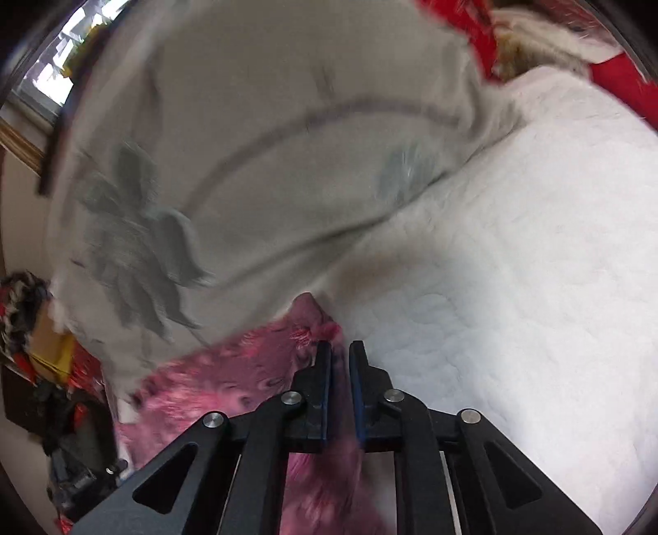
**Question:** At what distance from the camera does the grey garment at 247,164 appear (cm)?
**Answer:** 11.9 cm

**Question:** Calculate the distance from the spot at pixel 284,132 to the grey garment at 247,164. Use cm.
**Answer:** 2.6 cm

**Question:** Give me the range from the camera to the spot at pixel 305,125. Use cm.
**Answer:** 11.0 cm

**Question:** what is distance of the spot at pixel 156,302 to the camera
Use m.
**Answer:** 0.171 m

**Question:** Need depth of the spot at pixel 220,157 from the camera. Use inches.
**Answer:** 4.6 in

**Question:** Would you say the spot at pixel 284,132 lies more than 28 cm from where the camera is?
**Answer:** nope

